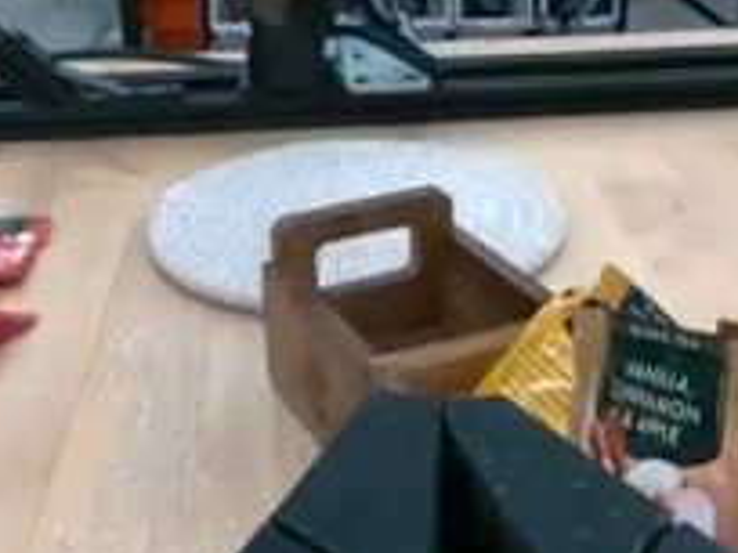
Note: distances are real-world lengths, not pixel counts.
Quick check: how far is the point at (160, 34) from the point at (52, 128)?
Just about 217.7 cm.
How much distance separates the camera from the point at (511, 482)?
8.4 cm, roughly.
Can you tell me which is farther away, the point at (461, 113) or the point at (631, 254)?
The point at (461, 113) lies farther out.
